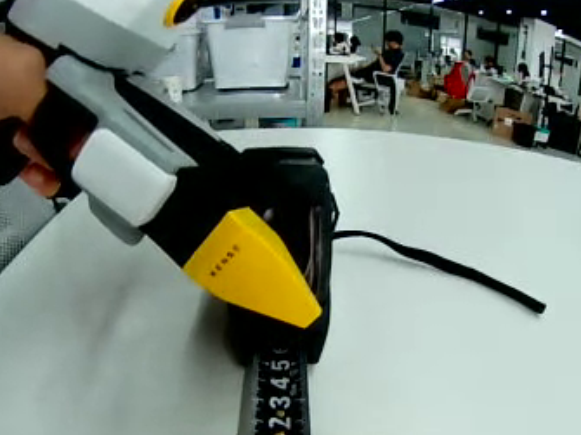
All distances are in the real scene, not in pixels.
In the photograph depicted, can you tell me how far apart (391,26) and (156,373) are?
19.959 ft

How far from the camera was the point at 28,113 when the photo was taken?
0.104m

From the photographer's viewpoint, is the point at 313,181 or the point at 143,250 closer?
the point at 313,181

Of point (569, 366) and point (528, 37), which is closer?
point (569, 366)

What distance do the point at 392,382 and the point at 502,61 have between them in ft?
20.915

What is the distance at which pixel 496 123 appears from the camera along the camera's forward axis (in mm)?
3864

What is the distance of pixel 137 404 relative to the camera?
13.7 centimetres

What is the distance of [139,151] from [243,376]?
108 millimetres

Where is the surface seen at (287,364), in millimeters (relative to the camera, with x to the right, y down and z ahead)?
(-1, 61, 144)

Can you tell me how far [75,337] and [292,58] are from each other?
45.21 inches

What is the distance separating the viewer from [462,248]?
25.7cm

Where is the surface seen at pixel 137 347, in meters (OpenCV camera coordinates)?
(-0.079, 0.065, 0.168)

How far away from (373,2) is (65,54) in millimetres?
6173

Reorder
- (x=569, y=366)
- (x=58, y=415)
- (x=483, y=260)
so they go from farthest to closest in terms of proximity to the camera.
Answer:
(x=483, y=260) > (x=569, y=366) > (x=58, y=415)

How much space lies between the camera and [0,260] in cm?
25.3

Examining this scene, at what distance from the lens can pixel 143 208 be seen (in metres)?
0.104

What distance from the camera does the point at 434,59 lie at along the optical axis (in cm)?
513.8

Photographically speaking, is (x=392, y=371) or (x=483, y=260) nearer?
(x=392, y=371)

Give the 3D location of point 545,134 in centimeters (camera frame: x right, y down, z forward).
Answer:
(307.9, -115.4, 364.4)

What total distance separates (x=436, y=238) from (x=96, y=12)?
26.1 centimetres

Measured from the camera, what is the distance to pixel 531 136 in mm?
3660

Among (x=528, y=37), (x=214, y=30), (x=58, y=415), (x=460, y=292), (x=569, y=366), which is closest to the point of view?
(x=58, y=415)

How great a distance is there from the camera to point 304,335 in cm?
14.6
